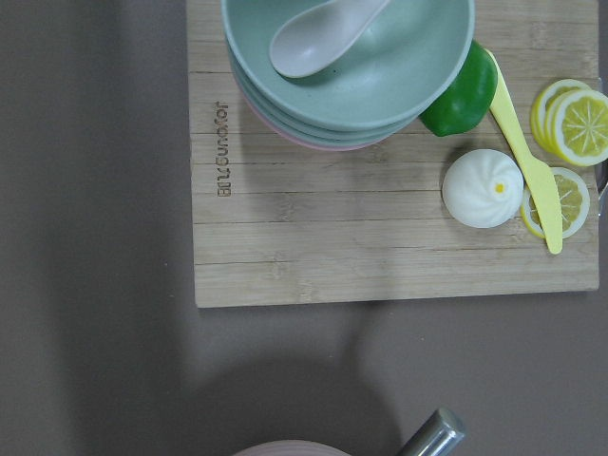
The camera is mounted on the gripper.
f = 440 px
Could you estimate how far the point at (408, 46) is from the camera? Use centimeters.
Estimated at 27.3 centimeters.
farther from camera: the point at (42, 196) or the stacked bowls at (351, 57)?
The point at (42, 196) is the more distant one.
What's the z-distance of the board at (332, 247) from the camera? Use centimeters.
34.0 centimeters, roughly.
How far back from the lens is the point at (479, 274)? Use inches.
13.9 inches, roughly.
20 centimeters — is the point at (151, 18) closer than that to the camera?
No.
